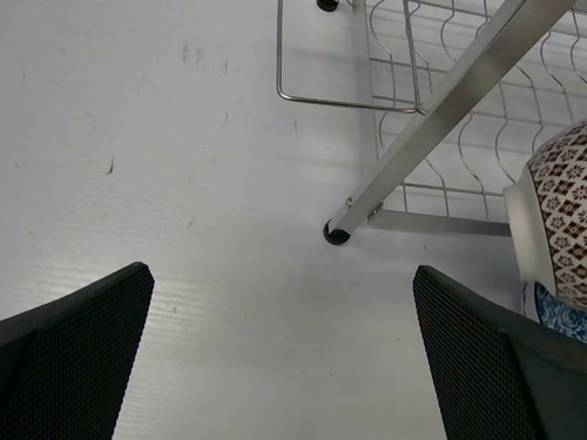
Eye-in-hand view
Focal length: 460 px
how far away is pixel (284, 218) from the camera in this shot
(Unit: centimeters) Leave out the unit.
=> 39.3
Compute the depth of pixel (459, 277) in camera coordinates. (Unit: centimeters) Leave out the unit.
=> 40.5
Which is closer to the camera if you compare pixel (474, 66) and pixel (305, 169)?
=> pixel (474, 66)
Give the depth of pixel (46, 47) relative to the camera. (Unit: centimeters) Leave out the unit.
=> 40.1
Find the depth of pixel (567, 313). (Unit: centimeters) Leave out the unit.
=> 40.3
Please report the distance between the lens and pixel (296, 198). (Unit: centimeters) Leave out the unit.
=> 40.1
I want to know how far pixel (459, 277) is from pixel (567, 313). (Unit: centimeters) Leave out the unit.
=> 10.2
